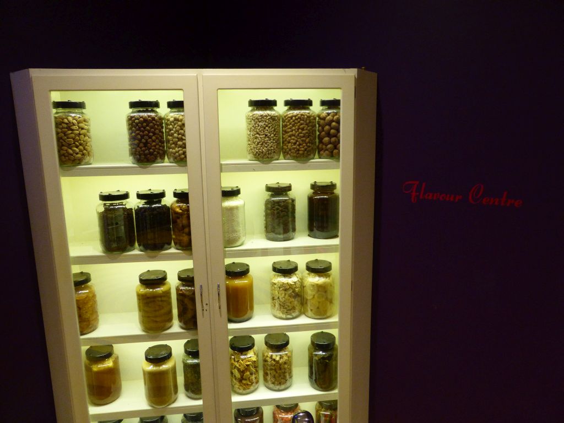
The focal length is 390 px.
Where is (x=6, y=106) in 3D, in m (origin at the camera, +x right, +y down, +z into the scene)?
(-1.04, -0.40, 1.47)

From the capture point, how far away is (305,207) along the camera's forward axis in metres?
1.53

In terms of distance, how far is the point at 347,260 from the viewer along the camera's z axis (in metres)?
1.44

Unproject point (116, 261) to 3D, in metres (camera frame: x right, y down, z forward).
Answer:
(-0.58, 0.18, 1.38)

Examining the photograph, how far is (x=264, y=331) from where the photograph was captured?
4.81 feet

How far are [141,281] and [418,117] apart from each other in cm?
125

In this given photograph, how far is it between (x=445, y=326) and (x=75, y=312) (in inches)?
59.0

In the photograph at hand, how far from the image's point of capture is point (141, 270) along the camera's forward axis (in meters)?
1.55

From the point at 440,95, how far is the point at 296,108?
1.98ft

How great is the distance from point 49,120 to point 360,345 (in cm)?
136

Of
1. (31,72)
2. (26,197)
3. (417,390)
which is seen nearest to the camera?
(31,72)

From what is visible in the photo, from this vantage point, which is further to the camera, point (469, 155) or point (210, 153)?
point (469, 155)

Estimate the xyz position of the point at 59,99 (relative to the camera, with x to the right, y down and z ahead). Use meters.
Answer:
(-0.77, -0.39, 1.36)

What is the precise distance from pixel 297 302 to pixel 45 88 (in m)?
1.13

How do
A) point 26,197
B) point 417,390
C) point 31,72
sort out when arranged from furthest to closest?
point 417,390, point 26,197, point 31,72

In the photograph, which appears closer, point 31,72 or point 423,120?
point 31,72

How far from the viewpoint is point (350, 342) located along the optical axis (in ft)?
4.95

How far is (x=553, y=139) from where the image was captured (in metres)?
1.55

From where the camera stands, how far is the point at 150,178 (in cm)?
149

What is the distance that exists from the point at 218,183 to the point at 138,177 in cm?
37

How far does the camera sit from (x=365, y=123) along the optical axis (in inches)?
55.9

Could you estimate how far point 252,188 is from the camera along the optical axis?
1508 millimetres

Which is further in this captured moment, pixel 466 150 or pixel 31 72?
pixel 466 150
